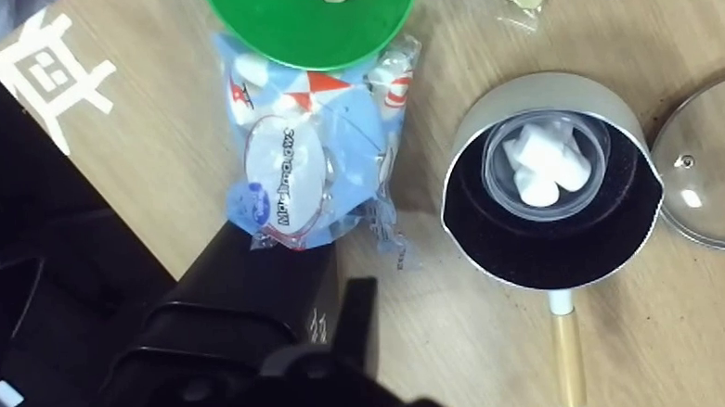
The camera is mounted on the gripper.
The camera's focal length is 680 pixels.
What's the distance to pixel [302, 386] from the camera position? No need to be exact. -> Approx. 11 cm
What's the distance to pixel [709, 294] from the camera position? No need to be exact. -> Approx. 60 cm
What's the distance to pixel [273, 146] from the camera position? No need to be exact. -> Approx. 54 cm
What's the distance to pixel [445, 171] from the camera position? No need to be exact. -> Approx. 60 cm
What's the distance to pixel [42, 42] from the camera position? No need to be exact. -> Approx. 62 cm
What's the distance to pixel [182, 103] from the camera position? No need to be exact. -> Approx. 62 cm
Pixel [213, 133] — depth? No need to be exact. -> Approx. 63 cm
Distance of pixel [302, 386] relative to pixel [42, 42]? No need to be exact. -> Approx. 60 cm
